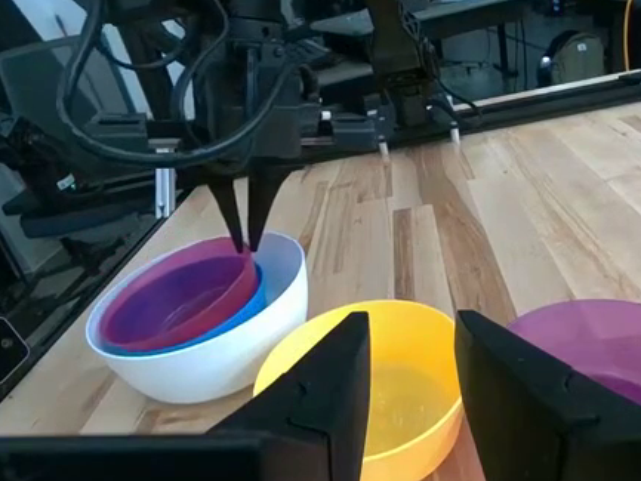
> Find the distance between the surface at (234, 313) and the camera. (Unit: mm)
About 333 mm.
> Find the distance between the surface at (629, 30) and the camera. (Unit: mm)
About 2175 mm.
> Find the distance between the surface at (233, 157) and the camera. (Unit: mm)
About 292 mm.
> Find the distance between the surface at (539, 27) and the camera. (Unit: mm)
About 2643 mm.
> Find the distance between the surface at (353, 404) and the camera. (Unit: mm)
About 75 mm.
> Find the distance between the surface at (621, 167) and the camera. (Unit: mm)
About 485 mm.
